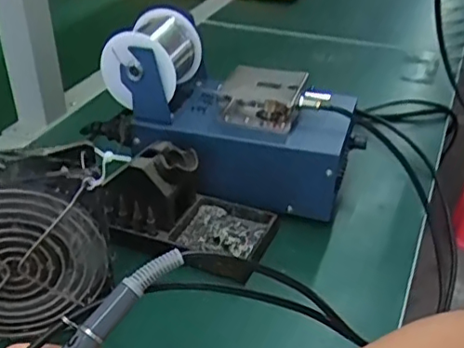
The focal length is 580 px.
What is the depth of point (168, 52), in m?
0.48
